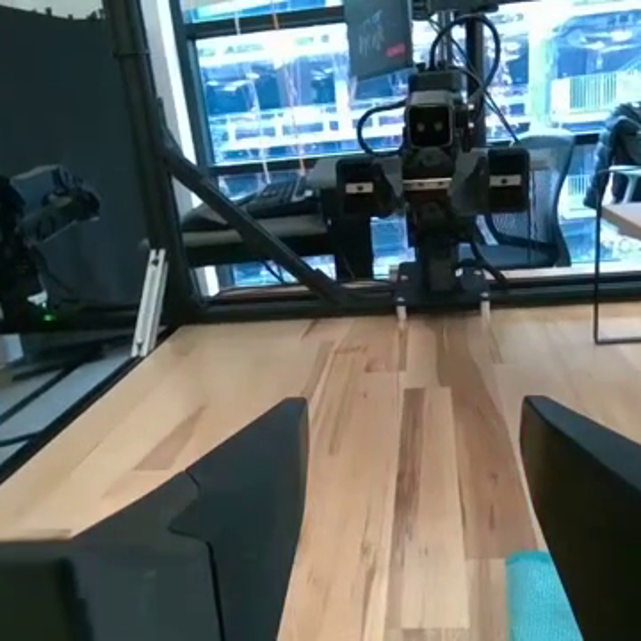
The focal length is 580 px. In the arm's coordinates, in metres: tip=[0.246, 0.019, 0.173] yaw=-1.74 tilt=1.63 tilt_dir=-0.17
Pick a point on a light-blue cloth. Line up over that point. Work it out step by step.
Light-blue cloth: at (540, 611)
Where the gripper would land: below the picture
Offset right in the picture ~ 0.065 m
Offset up in the picture ~ 0.132 m
Picture right, in the arm's axes = (cos(yaw), sin(yaw)) = (cos(-1.74), sin(-1.74)) = (-0.168, -0.986)
Picture up, in the arm's axes = (-sin(yaw), cos(yaw)) = (0.986, -0.168)
Move = offset right * picture right + offset up * picture up = 0.065 * (-0.168, -0.986) + 0.132 * (0.986, -0.168) = (0.119, -0.086) m
New position = tip + move = (0.246, 0.019) + (0.119, -0.086) = (0.365, -0.067) m
Length of the move = sqrt(0.119**2 + (-0.086)**2) = 0.147 m
Already lined up (within 0.02 m)? 0.147 >= 0.02, so no
